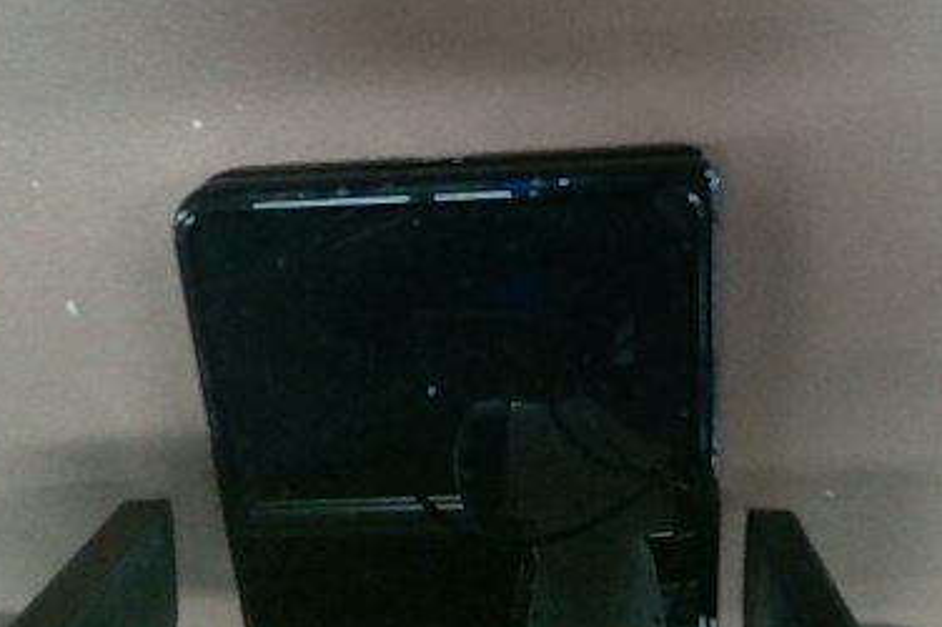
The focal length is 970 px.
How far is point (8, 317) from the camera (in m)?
0.14
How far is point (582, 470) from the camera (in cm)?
13.6
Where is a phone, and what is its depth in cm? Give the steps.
Pixel: (457, 354)
Edge pixels: (216, 460), (715, 460)
Apparent span = 715 − 216 = 499 px
Actual span ≈ 7.0 cm
Depth = focal length × actual span / apparent span = 970 × 7.0 / 499 = 13.6 cm
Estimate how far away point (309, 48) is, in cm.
12.6
